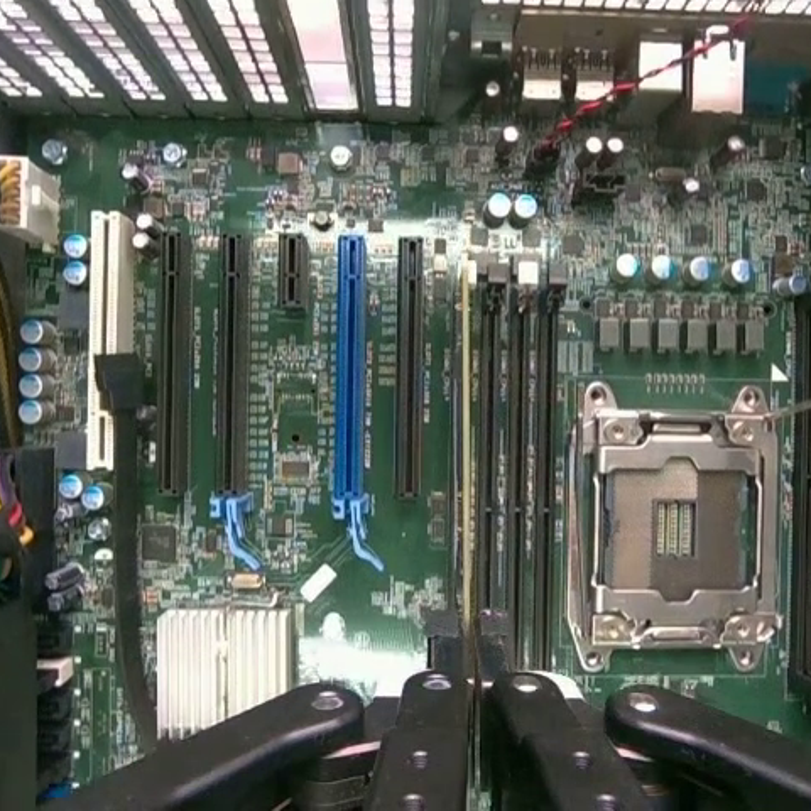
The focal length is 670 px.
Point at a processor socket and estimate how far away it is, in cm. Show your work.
Location: (669, 489)
Endpoints: (672, 413), (675, 648)
Size in pixels = sqrt((675 - 672)^2 + (648 - 413)^2) = 235 px
Actual size: about 8.3 cm
Depth = focal length * actual size / size in pixels = 670 * 8.3 / 235 = 23.7 cm
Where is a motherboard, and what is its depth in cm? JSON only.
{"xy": [489, 409], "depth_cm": 23.5}
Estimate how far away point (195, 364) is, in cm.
23.4
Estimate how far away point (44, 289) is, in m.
0.232
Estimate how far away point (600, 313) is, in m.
0.237
